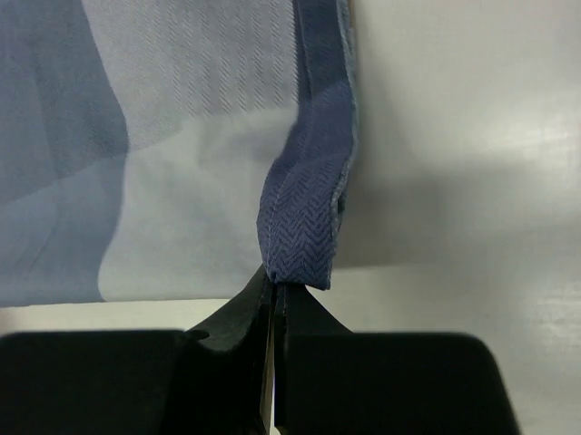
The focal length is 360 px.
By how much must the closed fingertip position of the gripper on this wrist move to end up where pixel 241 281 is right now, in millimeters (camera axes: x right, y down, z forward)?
(-25, 16, 59)

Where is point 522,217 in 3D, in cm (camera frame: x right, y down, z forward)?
(10.6, -0.2, 16.4)

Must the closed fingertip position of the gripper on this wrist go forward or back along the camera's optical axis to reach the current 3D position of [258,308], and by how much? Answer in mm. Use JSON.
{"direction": "back", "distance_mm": 57}

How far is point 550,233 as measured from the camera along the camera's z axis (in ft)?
0.525

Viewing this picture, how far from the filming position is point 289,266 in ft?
0.400

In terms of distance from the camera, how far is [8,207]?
327 mm

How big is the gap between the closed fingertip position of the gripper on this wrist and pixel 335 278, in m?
0.067

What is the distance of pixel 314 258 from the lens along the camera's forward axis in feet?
0.408

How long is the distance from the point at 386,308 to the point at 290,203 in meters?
0.093

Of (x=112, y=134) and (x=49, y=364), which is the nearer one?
(x=49, y=364)

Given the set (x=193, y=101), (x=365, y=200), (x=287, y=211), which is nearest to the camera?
(x=287, y=211)

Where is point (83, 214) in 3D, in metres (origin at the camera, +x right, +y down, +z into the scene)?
(-0.165, -0.005, 0.282)

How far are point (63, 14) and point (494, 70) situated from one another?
29.5cm

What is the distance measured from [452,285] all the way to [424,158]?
6.6 cm

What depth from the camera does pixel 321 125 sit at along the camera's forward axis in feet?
0.585

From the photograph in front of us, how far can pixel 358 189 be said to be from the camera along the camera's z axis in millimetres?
197

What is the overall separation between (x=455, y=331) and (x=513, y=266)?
4.5cm

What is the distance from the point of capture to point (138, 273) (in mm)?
254

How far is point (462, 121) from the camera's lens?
0.173 meters

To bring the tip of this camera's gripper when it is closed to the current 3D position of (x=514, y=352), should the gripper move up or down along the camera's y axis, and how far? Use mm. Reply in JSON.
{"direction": "down", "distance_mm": 44}

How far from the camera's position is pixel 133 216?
254 millimetres

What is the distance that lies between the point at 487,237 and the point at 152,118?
0.213 metres

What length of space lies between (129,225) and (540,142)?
0.825 ft

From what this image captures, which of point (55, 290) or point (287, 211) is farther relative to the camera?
point (55, 290)

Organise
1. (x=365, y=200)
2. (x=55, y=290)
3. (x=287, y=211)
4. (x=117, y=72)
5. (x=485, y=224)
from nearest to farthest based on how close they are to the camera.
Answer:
(x=287, y=211) → (x=485, y=224) → (x=365, y=200) → (x=117, y=72) → (x=55, y=290)

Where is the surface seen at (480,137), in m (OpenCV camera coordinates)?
(0.090, -0.040, 0.170)

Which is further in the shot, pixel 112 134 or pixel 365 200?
pixel 112 134
